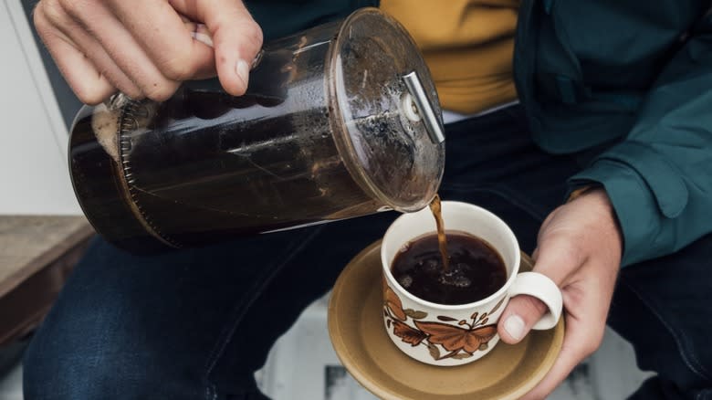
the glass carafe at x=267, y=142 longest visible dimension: 202 mm
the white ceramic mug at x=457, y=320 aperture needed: 88 mm
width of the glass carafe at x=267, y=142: 95 mm
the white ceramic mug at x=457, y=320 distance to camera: 567 mm
